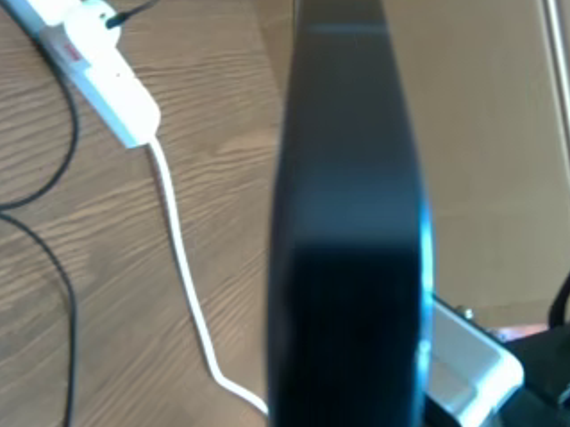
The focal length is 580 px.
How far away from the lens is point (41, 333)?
0.508 metres

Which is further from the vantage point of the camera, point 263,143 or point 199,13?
point 263,143

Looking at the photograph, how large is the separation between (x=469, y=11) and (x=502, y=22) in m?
0.052

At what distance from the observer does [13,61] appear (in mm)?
542

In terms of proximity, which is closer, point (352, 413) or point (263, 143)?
point (352, 413)

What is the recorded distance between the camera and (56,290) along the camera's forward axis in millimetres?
531

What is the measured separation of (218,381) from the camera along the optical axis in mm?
713

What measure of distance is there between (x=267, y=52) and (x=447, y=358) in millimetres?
904

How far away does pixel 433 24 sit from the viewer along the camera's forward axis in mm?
899

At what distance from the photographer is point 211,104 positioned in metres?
0.825

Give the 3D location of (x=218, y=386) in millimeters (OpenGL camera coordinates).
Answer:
(-82, -217, -714)

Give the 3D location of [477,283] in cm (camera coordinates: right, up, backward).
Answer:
(33.5, -12.1, -99.2)

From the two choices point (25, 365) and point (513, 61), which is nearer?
point (25, 365)

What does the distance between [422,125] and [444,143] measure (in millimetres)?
45

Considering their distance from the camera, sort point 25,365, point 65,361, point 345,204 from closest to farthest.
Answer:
point 345,204, point 25,365, point 65,361

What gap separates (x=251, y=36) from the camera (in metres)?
0.968

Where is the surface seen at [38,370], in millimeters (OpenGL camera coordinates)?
(-214, -137, -498)

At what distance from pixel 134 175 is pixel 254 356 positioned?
0.304 m

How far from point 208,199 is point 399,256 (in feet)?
2.413

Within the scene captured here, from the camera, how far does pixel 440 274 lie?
3.323 feet

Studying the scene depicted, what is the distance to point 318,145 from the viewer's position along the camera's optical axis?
52 mm

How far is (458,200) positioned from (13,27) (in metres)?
0.693

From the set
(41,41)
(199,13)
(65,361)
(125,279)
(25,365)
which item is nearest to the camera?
(25,365)
